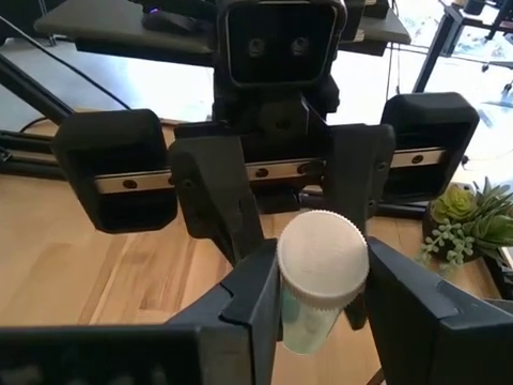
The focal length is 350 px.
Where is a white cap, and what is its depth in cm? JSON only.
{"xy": [322, 250], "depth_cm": 9.5}
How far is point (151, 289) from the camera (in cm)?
39.4
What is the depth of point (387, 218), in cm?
52.9
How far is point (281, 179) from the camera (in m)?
0.169
